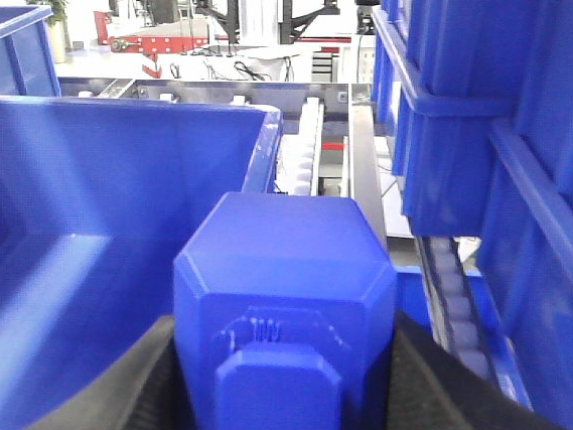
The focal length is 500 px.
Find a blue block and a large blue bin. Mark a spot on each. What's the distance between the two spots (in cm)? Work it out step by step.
Blue block: pixel (285, 279), depth ≈ 9.4 cm
Large blue bin: pixel (82, 195), depth ≈ 57.7 cm
Difference across the image ≈ 23.1 cm
Depth difference = 57.7 − 9.4 = 48.3 cm
Total distance = √(difference across the image² + depth difference²) = √(23.1² + 48.3²) = 53.5 cm
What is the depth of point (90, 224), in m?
0.598
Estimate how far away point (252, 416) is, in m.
0.093
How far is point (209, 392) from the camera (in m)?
0.097
